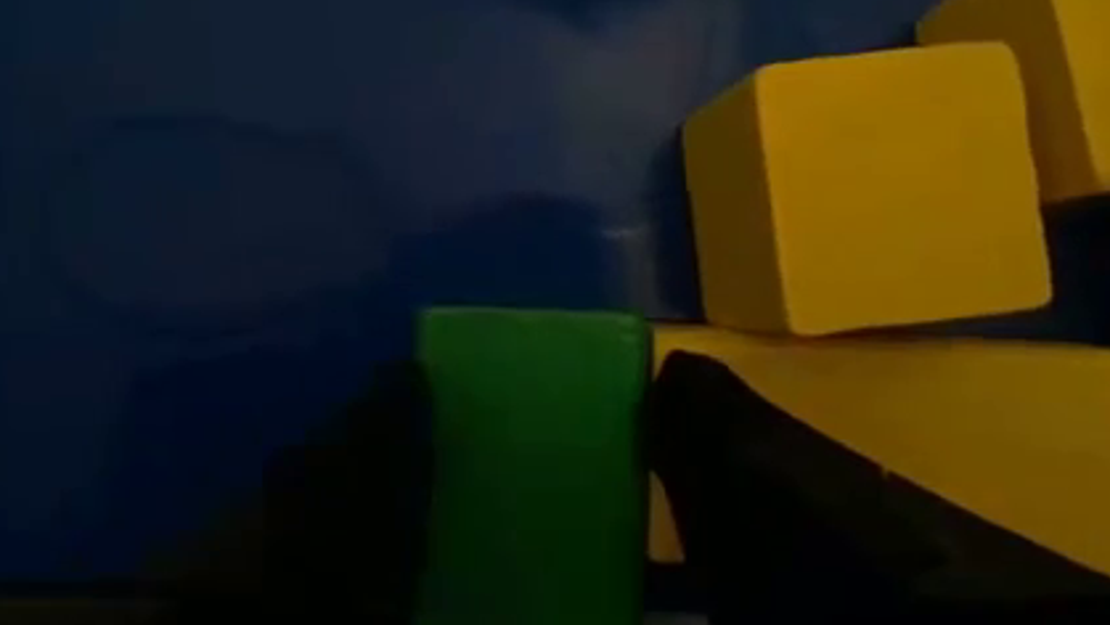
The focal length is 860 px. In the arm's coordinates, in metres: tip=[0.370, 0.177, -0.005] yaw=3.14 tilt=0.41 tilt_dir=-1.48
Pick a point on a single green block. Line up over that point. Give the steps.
Single green block: at (528, 496)
Where the gripper would land: (559, 399)
Offset right in the picture ≈ -0.005 m
Offset up in the picture ≈ -0.009 m
Picture right, in the arm's axes = (cos(yaw), sin(yaw)) = (cos(3.14), sin(3.14)) = (-1.000, 0.002)
Picture up, in the arm's axes = (-sin(yaw), cos(yaw)) = (-0.002, -1.000)
Move = offset right · picture right + offset up · picture up = -0.005 · (-1.000, 0.002) + (-0.009) · (-0.002, -1.000) = (0.005, 0.009) m
Goal = tip + move = (0.370, 0.177) + (0.005, 0.009) = (0.375, 0.186) m
Length of the move = √(0.005² + 0.009²) = 0.010 m
Already lined up (within 0.02 m)? 0.010 < 0.02, so yes
